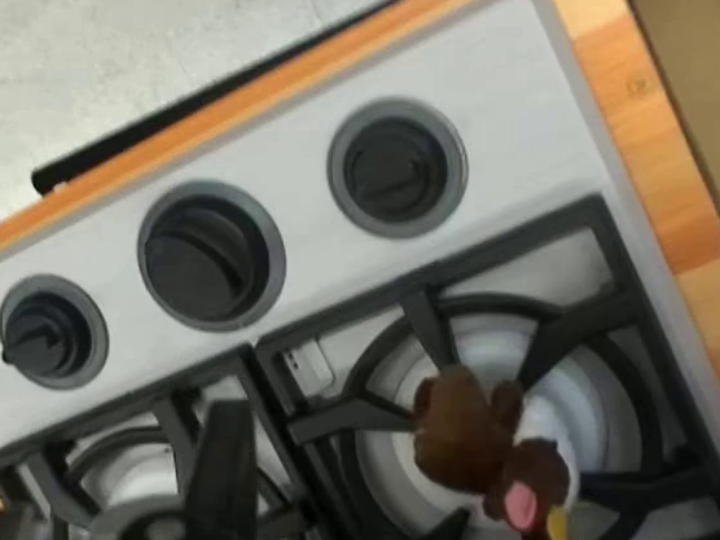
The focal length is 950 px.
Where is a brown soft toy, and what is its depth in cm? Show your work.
Position in the image: (473, 459)
Edges: (416, 394), (566, 490)
Apparent size = √((566 - 416)² + (490 - 394)²) = 178 px
True size ≈ 5.9 cm
Distance = focal length · true size / apparent size = 950 · 5.9 / 178 = 31.5 cm
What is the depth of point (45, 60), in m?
1.01
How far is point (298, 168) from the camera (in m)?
0.35
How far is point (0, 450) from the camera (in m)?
0.42
